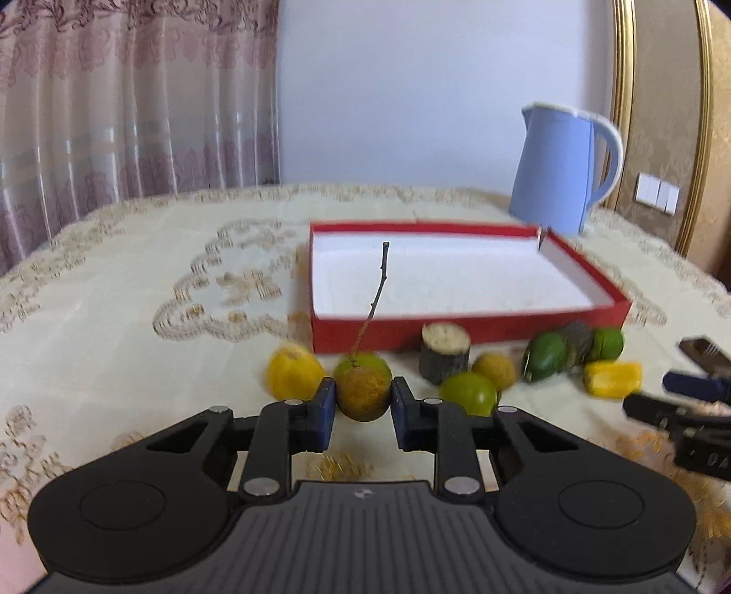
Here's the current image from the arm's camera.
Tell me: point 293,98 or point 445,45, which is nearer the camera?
point 445,45
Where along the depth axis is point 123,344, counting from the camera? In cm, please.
23.8 cm
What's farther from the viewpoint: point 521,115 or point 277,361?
point 521,115
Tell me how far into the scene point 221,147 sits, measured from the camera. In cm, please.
108.3 cm
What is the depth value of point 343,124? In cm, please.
119.5 cm
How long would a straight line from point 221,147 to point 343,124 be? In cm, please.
47.2 cm
